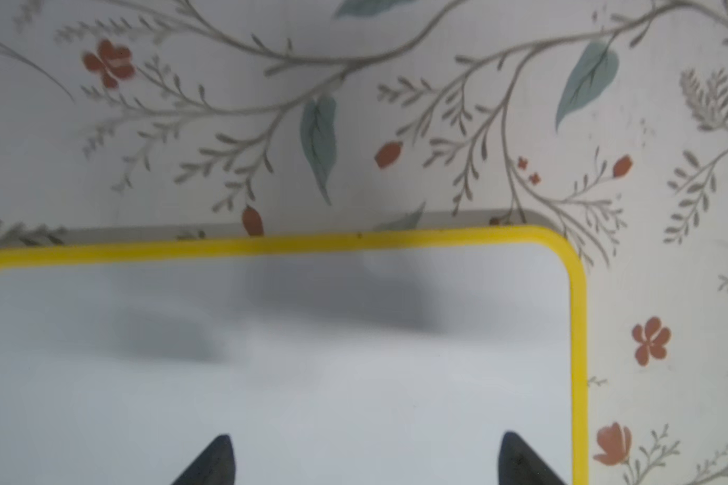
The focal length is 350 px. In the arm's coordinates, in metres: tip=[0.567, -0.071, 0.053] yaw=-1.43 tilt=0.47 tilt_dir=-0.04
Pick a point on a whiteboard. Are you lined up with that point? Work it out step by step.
Whiteboard: at (365, 355)
Spot straight below the gripper: (355, 401)
Error right in the image ≈ 0.003 m
Error up in the image ≈ 0.016 m
Image right, in the arm's axes = (cos(yaw), sin(yaw)) = (cos(-1.43), sin(-1.43)) = (0.140, -0.990)
Image up, in the arm's axes = (-sin(yaw), cos(yaw)) = (0.990, 0.140)
Move = error right × image right + error up × image up = 0.003 × (0.140, -0.990) + 0.016 × (0.990, 0.140) = (0.016, -0.001) m
New position = tip + move = (0.567, -0.071) + (0.016, -0.001) = (0.583, -0.072) m
Distance to move = √(0.016² + (-0.001)²) = 0.016 m
Lined up (within 0.02 m)? 0.016 < 0.02, so yes
